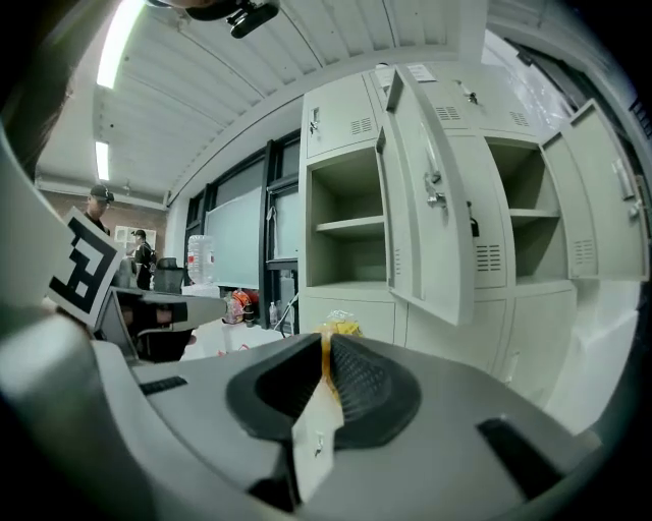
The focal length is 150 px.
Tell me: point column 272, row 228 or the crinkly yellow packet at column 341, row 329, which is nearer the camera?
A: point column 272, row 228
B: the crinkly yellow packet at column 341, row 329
B
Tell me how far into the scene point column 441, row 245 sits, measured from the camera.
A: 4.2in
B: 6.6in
B
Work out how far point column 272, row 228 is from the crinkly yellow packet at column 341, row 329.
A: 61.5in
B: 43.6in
A
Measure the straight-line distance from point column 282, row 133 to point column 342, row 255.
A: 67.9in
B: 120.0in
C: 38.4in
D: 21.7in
A
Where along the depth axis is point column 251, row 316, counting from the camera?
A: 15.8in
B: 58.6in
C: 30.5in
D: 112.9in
B
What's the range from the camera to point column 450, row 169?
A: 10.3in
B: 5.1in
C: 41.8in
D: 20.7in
B
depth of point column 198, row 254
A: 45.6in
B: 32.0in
A
